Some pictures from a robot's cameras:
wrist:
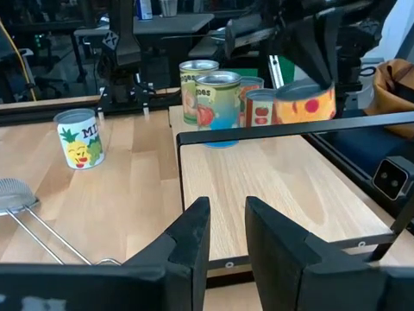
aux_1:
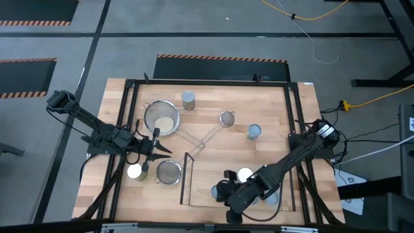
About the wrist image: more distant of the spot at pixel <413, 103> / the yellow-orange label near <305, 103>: The spot at pixel <413, 103>.
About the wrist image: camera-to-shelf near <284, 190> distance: 331mm.
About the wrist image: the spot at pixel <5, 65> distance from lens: 1887mm.
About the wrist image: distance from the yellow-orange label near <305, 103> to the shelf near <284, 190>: 104mm.
